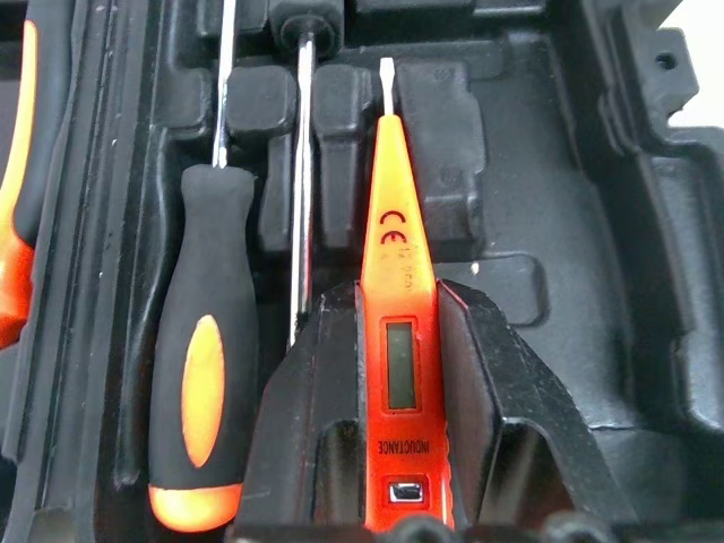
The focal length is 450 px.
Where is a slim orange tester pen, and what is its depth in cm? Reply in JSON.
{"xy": [397, 339], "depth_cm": 8.7}
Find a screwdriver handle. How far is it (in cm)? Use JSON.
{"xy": [203, 397], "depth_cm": 9.1}
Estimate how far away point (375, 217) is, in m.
0.10
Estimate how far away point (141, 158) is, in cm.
10.9
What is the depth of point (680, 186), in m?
0.10
